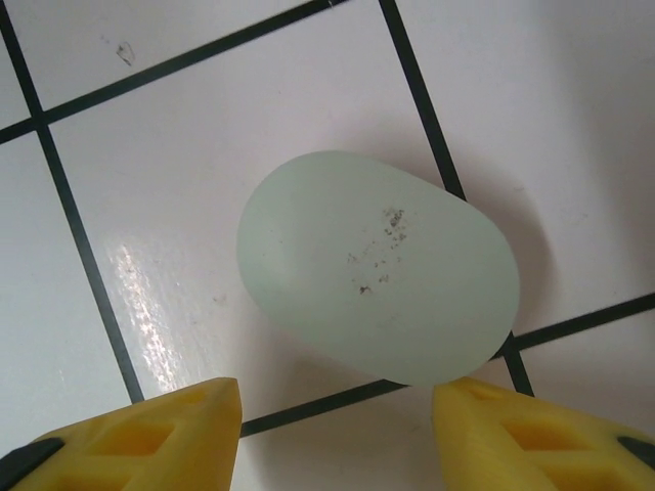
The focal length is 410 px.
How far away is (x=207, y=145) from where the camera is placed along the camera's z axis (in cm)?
10.8

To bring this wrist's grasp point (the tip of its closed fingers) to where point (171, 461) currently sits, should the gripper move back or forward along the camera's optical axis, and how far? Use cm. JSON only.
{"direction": "back", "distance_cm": 3.5}

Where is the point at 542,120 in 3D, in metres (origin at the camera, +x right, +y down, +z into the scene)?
(0.054, -0.032, 0.100)

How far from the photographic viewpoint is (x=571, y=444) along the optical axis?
0.213 ft

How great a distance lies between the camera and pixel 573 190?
0.100 m

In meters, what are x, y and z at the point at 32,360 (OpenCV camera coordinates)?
(-0.084, 0.032, 0.115)

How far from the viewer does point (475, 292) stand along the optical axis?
0.261 feet

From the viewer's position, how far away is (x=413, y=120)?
0.337 ft

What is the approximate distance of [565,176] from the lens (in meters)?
0.100

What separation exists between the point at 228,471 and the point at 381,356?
42mm

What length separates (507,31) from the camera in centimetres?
10.0

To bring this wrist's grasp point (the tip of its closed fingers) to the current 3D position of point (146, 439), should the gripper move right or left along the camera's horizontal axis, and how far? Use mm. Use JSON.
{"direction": "left", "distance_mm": 34}

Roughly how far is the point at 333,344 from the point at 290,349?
0.085 ft

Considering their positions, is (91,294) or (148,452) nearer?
(148,452)

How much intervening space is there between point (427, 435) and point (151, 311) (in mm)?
81

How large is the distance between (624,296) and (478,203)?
0.043 meters

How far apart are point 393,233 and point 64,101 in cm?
9.9

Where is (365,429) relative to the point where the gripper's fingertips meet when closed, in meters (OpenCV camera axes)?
(0.008, 0.013, 0.013)

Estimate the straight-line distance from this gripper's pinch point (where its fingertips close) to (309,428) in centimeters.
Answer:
2.1

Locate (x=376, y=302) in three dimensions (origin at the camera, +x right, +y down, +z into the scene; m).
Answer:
(0.010, 0.011, 0.082)

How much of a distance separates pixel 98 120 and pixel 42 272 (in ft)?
0.151

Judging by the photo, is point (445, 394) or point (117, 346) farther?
point (117, 346)

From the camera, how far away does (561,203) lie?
0.100 m

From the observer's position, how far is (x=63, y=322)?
0.372ft
